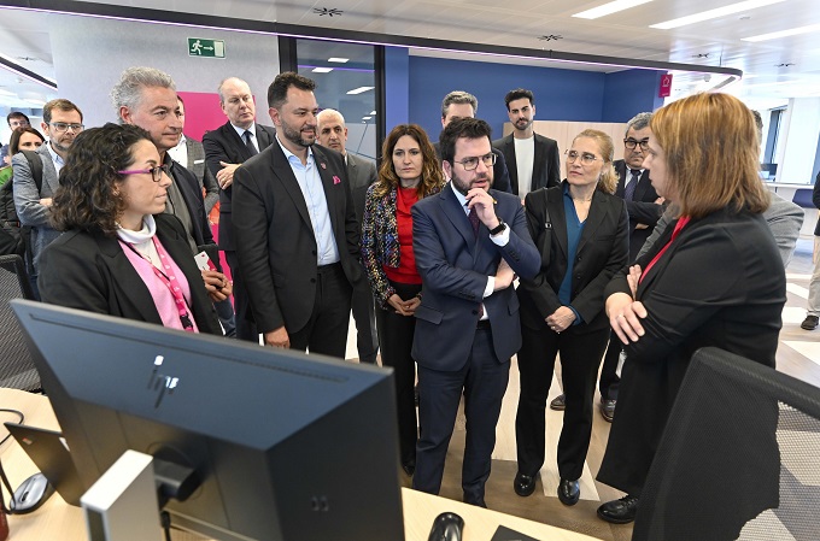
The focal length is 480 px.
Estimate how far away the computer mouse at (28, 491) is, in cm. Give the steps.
Opposite edges: (9, 512), (47, 479)
Real size ≈ 11.1 cm
Apparent size = √((47 − 9)² + (512 − 479)²) = 50 px
Depth = focal length × real size ÷ apparent size = 480 × 11.1 ÷ 50 = 106.6 cm
